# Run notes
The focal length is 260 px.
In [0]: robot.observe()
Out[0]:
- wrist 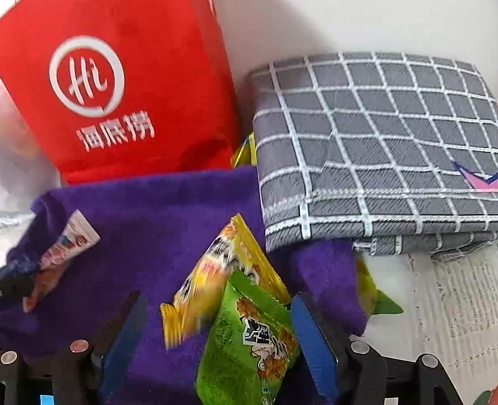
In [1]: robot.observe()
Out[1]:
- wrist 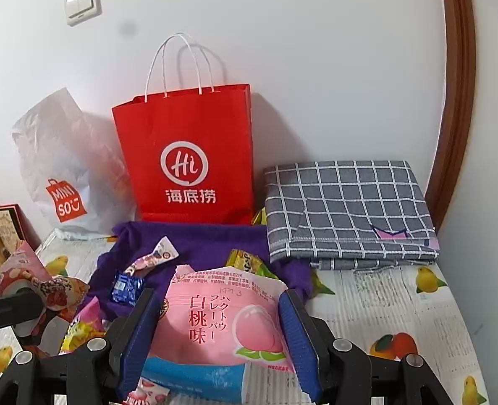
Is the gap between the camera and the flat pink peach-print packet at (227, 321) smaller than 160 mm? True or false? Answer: true
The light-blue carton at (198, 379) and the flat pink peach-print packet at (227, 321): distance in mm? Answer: 183 mm
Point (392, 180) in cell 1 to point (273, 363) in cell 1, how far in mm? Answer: 518 mm
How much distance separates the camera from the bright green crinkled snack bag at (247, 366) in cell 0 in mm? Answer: 106 mm
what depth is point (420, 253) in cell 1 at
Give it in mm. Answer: 392 mm
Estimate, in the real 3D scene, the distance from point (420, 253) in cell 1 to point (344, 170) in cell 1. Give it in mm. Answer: 231 mm
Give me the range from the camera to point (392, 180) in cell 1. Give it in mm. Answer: 496 mm
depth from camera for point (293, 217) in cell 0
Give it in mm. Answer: 169 mm
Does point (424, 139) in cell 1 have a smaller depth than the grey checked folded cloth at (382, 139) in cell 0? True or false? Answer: false
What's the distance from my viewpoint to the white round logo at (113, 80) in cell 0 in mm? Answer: 186 mm
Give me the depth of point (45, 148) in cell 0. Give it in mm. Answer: 237 mm
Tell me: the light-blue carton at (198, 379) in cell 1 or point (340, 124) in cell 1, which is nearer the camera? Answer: the light-blue carton at (198, 379) in cell 1
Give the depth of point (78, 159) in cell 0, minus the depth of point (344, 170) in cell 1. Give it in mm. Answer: -267 mm
